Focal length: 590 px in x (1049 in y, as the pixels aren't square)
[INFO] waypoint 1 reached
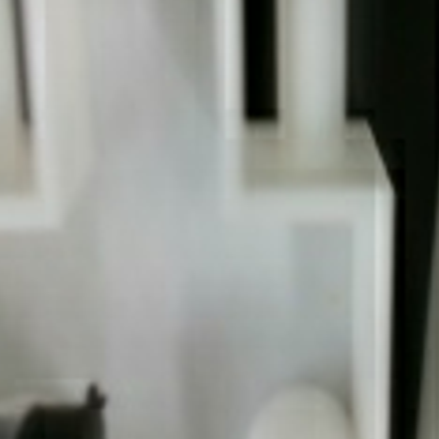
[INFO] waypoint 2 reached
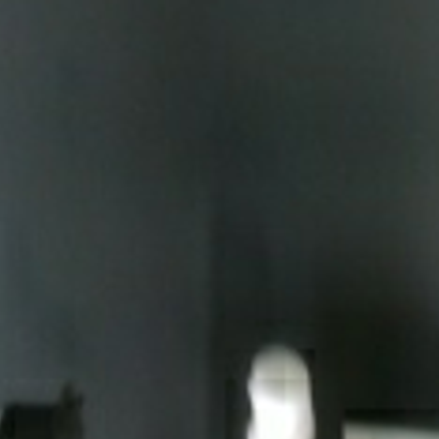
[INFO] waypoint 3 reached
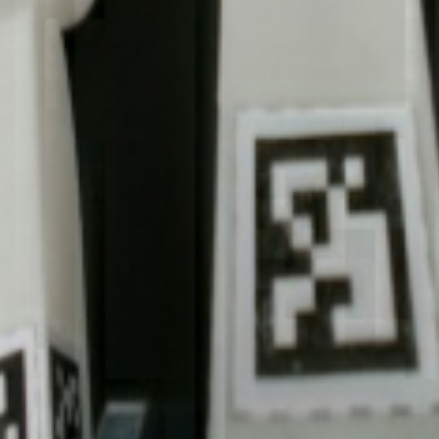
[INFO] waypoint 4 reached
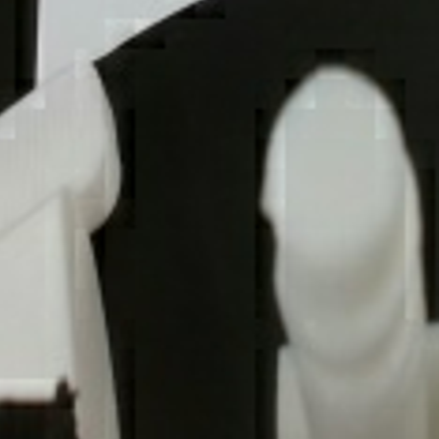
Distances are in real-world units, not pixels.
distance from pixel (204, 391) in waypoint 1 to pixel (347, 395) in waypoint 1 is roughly 4 cm
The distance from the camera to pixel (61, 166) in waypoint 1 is 13 cm.
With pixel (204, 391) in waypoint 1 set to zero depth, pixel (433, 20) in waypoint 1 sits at -2 cm.
